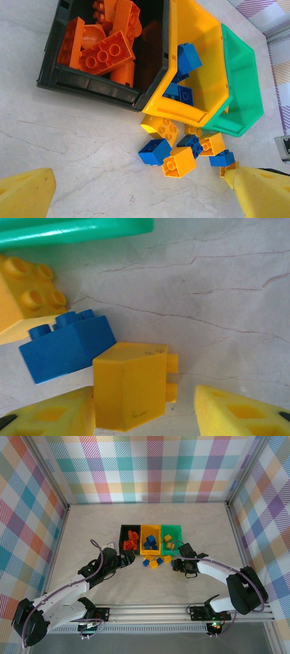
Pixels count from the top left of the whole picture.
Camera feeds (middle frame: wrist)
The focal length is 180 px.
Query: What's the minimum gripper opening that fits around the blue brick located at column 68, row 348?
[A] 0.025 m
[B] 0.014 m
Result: A
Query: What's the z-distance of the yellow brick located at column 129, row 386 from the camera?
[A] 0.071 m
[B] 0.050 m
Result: A
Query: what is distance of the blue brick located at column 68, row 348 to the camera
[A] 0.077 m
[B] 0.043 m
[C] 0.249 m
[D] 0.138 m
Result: A
